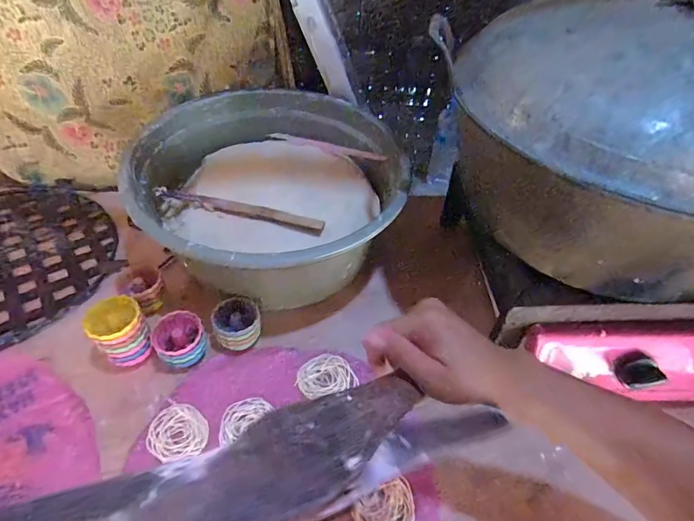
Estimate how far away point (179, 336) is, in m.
0.515
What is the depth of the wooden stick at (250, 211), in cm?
58.3
